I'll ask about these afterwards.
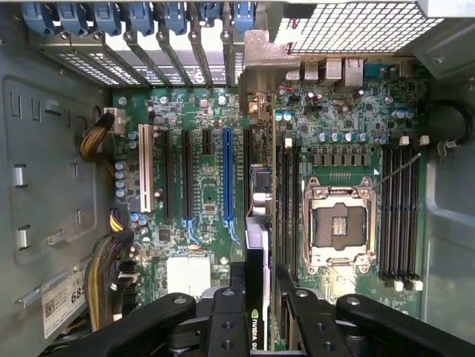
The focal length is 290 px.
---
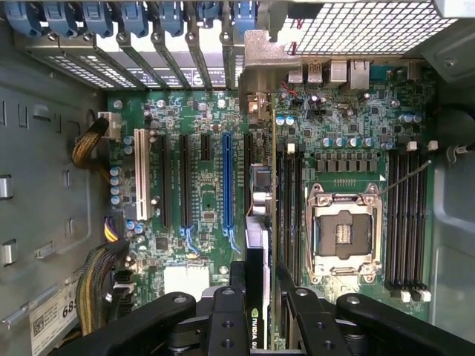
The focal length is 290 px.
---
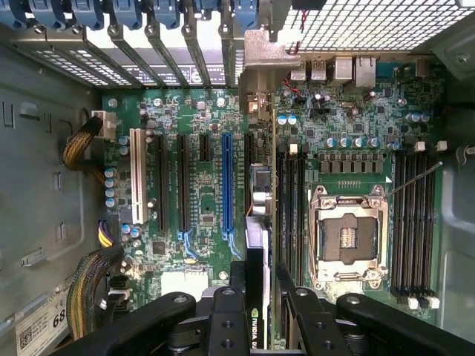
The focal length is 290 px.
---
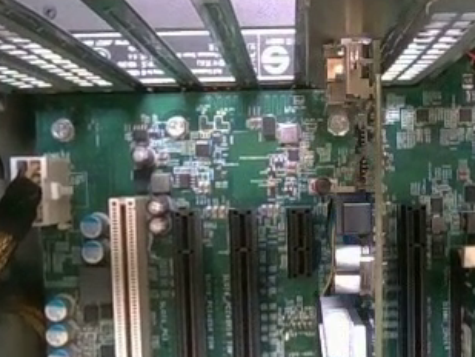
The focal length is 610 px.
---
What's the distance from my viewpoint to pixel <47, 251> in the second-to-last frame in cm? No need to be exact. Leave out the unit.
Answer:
20
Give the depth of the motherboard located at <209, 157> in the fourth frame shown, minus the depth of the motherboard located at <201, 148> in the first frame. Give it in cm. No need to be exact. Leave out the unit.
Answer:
-7
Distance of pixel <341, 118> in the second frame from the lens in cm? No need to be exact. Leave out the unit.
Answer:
28
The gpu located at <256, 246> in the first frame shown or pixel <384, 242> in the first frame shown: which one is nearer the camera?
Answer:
gpu located at <256, 246> in the first frame shown
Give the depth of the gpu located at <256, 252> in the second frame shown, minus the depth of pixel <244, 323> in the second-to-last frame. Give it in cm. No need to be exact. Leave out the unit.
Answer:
5
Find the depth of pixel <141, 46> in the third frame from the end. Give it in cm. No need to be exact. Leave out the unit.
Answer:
17
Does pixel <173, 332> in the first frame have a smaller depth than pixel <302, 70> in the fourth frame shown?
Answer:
Yes
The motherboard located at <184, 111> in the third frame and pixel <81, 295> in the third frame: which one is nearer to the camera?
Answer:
pixel <81, 295> in the third frame
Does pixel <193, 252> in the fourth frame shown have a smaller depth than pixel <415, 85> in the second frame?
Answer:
Yes
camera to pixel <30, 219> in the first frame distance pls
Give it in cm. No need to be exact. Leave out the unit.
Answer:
19
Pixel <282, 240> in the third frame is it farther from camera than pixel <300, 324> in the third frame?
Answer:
Yes
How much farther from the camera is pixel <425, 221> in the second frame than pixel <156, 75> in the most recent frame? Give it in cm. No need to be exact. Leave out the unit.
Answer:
9
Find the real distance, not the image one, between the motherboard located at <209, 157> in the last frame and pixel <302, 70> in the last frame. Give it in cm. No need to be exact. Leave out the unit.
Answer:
5
